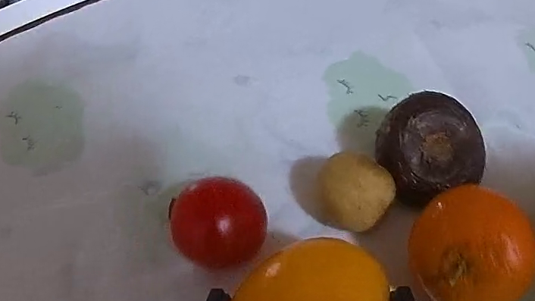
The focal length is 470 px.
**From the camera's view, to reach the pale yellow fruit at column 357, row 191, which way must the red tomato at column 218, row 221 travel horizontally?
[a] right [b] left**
a

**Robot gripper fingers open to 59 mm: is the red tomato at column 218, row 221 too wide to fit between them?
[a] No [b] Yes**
a

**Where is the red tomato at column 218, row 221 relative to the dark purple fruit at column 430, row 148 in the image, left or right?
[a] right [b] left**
b

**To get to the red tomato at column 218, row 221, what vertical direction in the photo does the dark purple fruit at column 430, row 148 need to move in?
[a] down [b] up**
a

